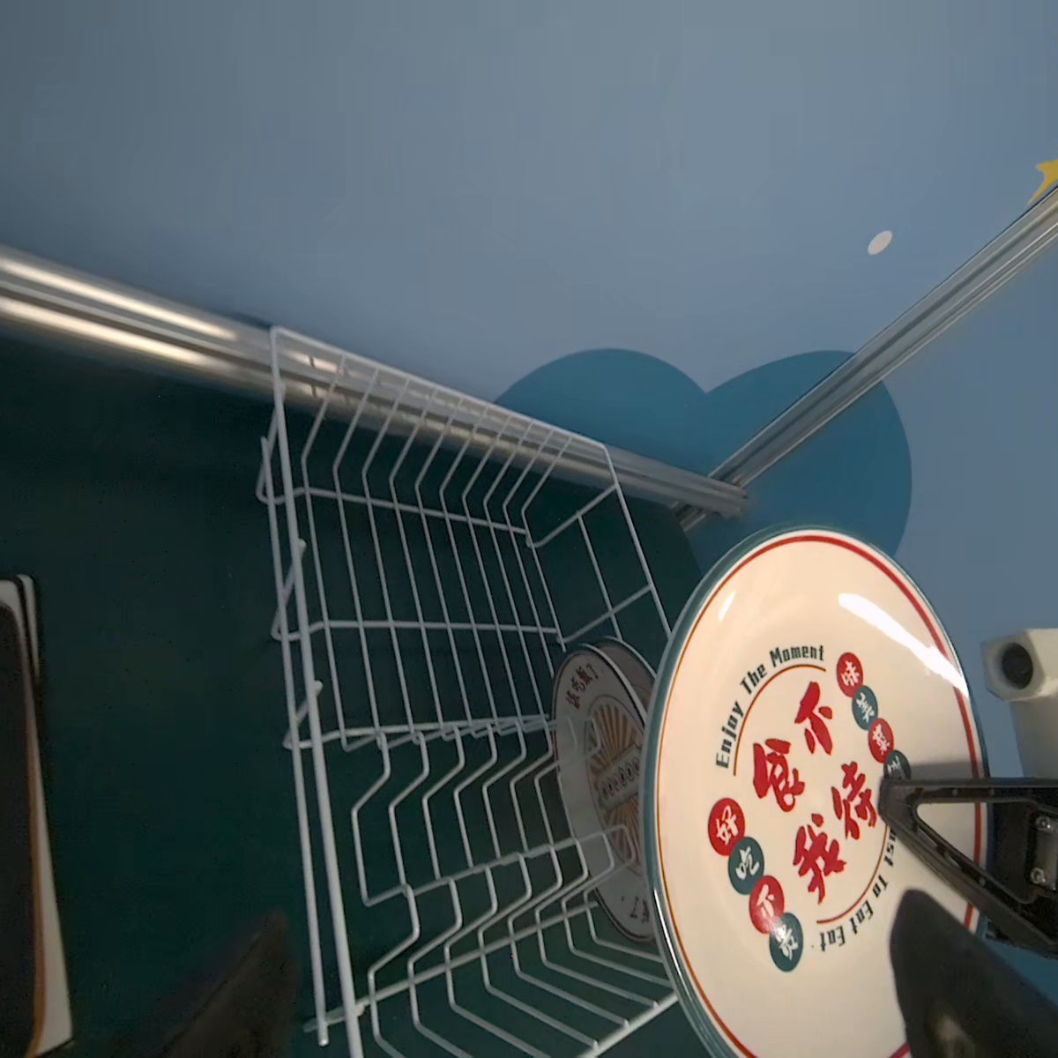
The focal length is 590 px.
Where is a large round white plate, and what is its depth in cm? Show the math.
Position in the image: (596, 707)
Opposite edges: (596, 650), (607, 912)
Apparent span = sqrt((607 - 596)^2 + (912 - 650)^2) = 262 px
True span: about 18.9 cm
Distance = focal length * true span / apparent span = 590 * 18.9 / 262 = 42.6 cm
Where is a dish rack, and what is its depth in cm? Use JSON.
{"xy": [450, 563], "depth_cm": 54.6}
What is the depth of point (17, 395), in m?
0.373
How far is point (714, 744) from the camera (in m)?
0.208
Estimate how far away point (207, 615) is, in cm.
39.0
